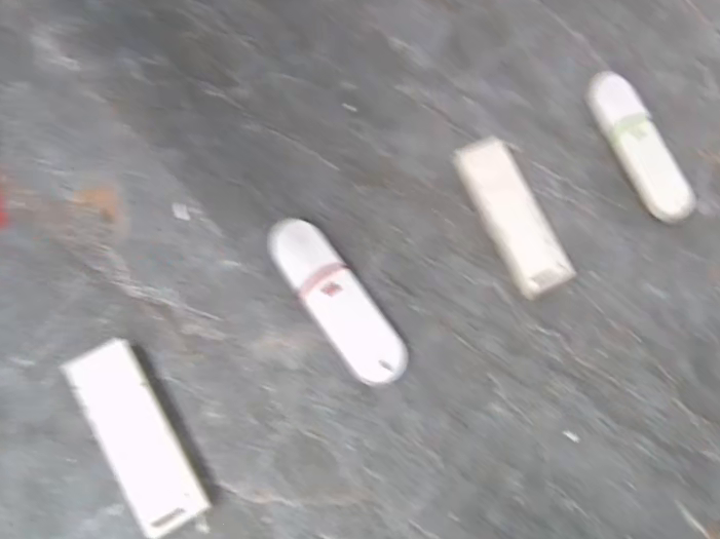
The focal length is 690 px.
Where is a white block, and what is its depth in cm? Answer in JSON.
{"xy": [166, 500], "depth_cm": 20.0}
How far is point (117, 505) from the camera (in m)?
0.204
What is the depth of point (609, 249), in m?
0.259
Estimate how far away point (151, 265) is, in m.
0.226
